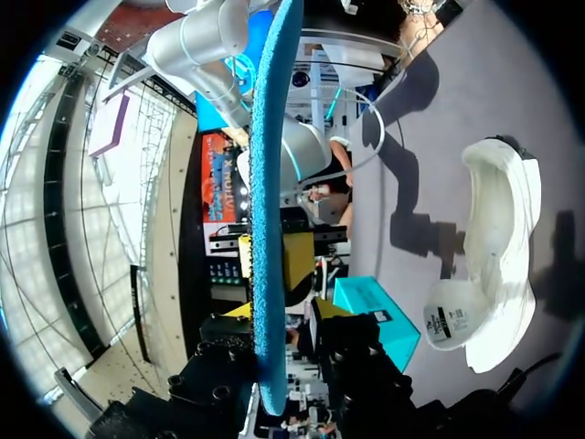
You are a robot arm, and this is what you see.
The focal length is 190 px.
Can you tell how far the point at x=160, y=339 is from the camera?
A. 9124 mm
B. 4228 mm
B
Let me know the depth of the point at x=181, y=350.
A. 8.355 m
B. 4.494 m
B
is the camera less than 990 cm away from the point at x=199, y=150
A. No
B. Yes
B
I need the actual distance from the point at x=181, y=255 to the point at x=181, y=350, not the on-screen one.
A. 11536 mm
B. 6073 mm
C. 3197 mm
C
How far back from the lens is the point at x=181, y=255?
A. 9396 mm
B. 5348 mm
B
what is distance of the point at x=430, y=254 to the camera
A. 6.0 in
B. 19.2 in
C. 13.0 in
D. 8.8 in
C
